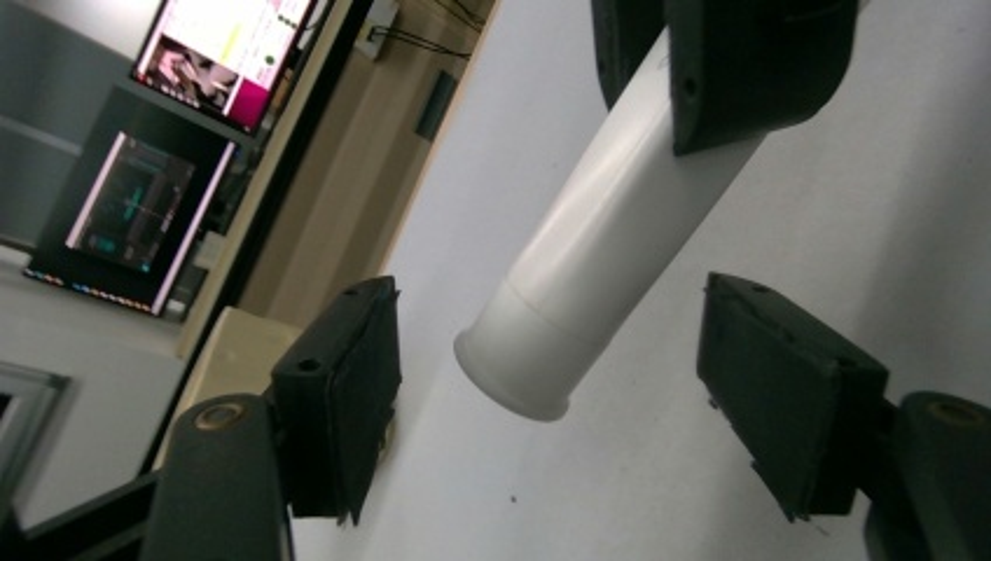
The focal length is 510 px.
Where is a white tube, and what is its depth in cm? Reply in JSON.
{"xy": [639, 197], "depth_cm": 8.4}
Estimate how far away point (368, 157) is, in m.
1.436
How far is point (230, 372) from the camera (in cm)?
26.0
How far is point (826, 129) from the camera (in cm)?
14.4
